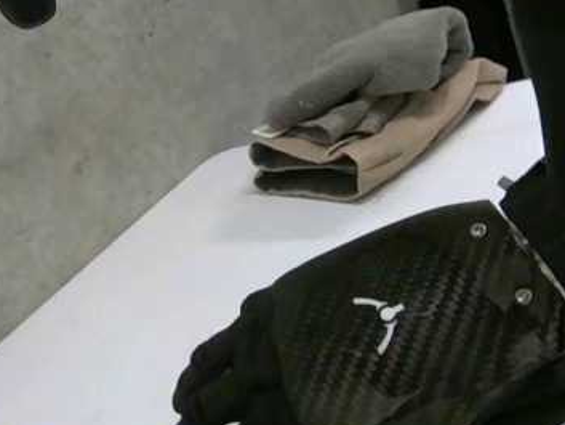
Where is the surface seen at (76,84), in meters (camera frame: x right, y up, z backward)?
(-0.269, 0.167, -0.800)

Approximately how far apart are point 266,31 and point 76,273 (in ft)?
1.971

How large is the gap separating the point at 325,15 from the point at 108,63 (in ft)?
2.068

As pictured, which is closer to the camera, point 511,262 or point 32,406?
point 511,262

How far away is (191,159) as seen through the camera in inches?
38.11

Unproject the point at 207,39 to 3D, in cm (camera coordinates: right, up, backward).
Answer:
(-12.4, 28.6, -101.7)

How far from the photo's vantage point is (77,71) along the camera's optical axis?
0.801 meters

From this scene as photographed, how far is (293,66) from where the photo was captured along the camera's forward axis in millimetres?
1213

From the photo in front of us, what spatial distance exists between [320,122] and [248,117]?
450mm

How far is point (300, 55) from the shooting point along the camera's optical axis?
1238 millimetres

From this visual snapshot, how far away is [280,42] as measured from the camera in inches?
46.58

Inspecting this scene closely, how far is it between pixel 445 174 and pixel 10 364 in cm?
46.4

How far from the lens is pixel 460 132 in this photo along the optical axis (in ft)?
2.142

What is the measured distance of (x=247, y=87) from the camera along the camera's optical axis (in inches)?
43.03

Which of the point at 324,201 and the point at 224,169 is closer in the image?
the point at 324,201

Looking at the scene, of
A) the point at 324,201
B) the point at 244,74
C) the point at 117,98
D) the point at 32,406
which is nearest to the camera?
the point at 32,406

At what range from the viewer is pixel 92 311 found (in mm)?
653

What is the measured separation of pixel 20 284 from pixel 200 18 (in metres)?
0.521

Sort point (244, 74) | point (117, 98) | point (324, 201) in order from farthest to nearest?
point (244, 74)
point (117, 98)
point (324, 201)

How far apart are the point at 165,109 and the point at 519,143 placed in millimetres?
534

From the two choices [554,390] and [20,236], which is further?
[20,236]

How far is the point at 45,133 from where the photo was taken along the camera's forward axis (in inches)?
29.84

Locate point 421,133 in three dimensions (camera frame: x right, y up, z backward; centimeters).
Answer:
(13.8, 7.9, -62.6)
